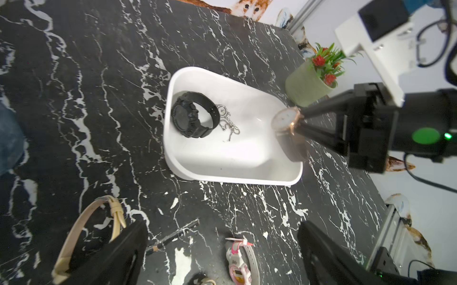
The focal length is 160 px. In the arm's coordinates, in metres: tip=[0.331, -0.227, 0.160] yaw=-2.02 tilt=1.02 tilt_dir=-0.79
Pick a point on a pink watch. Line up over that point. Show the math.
Pink watch: pixel (238, 261)
Going straight down, the gripper lands at: (171, 226)
Error right in the picture ≈ 0.089 m
Error up in the picture ≈ -0.040 m
Picture right, in the arm's axes = (cos(yaw), sin(yaw)) = (cos(-2.02), sin(-2.02)) = (-0.434, -0.901)
Picture up, in the arm's axes = (-sin(yaw), cos(yaw)) = (0.901, -0.434)
Move = error right × picture right + error up × picture up = 0.089 × (-0.434, -0.901) + (-0.040) × (0.901, -0.434) = (-0.075, -0.063) m
New position = tip + move = (0.331, -0.227) + (-0.075, -0.063) = (0.256, -0.290) m
Length of the move = √((-0.075)² + (-0.063)²) = 0.098 m
Lined up already (within 0.02 m)? 0.098 ≥ 0.02, so no
